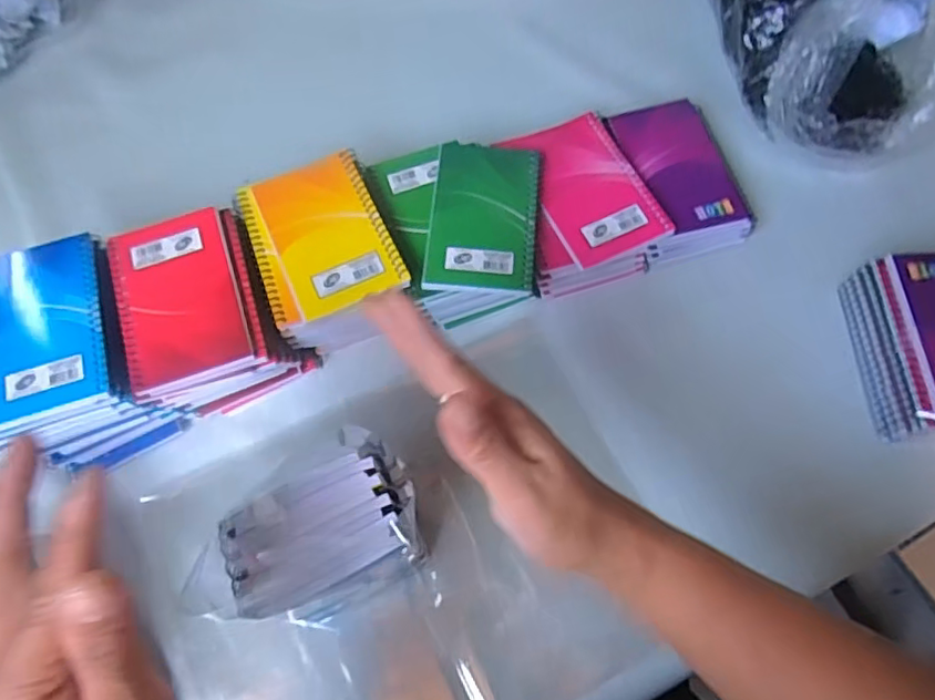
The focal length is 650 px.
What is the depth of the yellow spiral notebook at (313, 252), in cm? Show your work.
Endpoints: (297, 168), (349, 308)
Physical size ~ 11.2 cm
Apparent size = sqrt((349 - 297)**2 + (308 - 168)**2) = 149 px
Distance = focal length * physical size / apparent size = 650 * 11.2 / 149 = 48.9 cm
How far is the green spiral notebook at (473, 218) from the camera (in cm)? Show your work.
Endpoints: (480, 144), (480, 290)
Physical size ~ 11.3 cm
Apparent size = 290 - 144 = 146 px
Distance = focal length * physical size / apparent size = 650 * 11.3 / 146 = 50.3 cm
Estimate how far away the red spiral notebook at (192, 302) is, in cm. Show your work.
Endpoints: (155, 222), (199, 382)
Physical size ~ 11.7 cm
Apparent size = sqrt((199 - 155)**2 + (382 - 222)**2) = 166 px
Distance = focal length * physical size / apparent size = 650 * 11.7 / 166 = 45.8 cm
